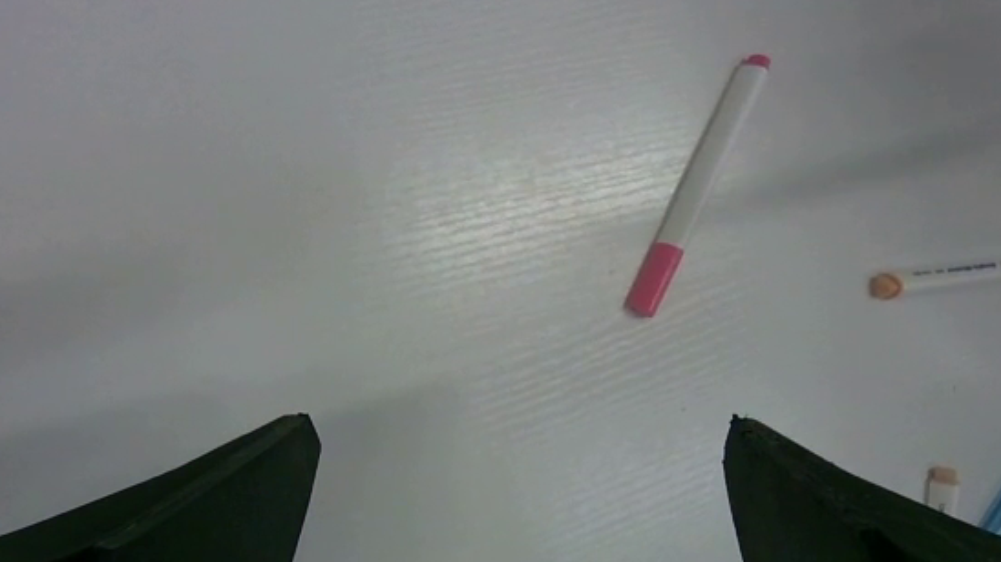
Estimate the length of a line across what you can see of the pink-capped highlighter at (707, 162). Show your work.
Real size: about 12.4 cm
Opposite edges: (636, 314), (758, 55)
Size in the image = sqrt((758 - 636)^2 + (314 - 55)^2) = 286 px
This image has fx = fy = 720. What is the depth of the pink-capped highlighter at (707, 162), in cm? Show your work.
Depth = focal length * real size / size in the image = 720 * 12.4 / 286 = 31.2 cm
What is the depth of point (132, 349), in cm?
24.2
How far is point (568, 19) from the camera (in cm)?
28.2
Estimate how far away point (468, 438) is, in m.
0.284
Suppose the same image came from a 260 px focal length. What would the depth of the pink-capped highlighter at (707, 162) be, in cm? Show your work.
Depth = focal length * real size / size in the image = 260 * 12.4 / 286 = 11.3 cm
